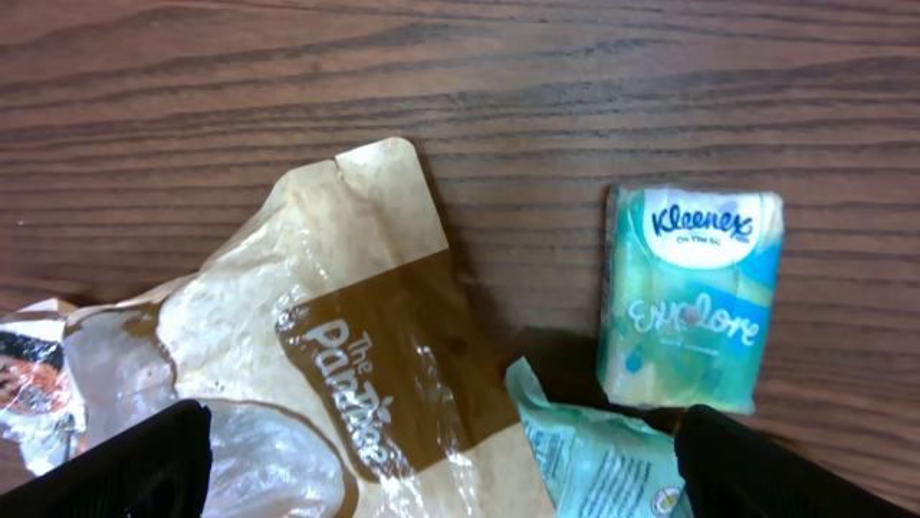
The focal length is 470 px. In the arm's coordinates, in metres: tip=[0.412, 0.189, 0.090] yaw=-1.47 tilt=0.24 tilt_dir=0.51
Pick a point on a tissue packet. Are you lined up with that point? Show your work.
Tissue packet: at (695, 239)
Spot straight below the gripper: (477, 307)
Error right in the image ≈ 0.070 m
Error up in the image ≈ 0.029 m
Image right, in the arm's axes = (cos(yaw), sin(yaw)) = (cos(-1.47), sin(-1.47)) = (0.101, -0.995)
Image up, in the arm's axes = (-sin(yaw), cos(yaw)) = (0.995, 0.101)
Move = error right × image right + error up × image up = 0.070 × (0.101, -0.995) + 0.029 × (0.995, 0.101) = (0.036, -0.067) m
Goal = tip + move = (0.412, 0.189) + (0.036, -0.067) = (0.448, 0.122) m
Length of the move = √(0.036² + (-0.067)²) = 0.076 m
Lined up (within 0.02 m)? 0.076 ≥ 0.02, so no
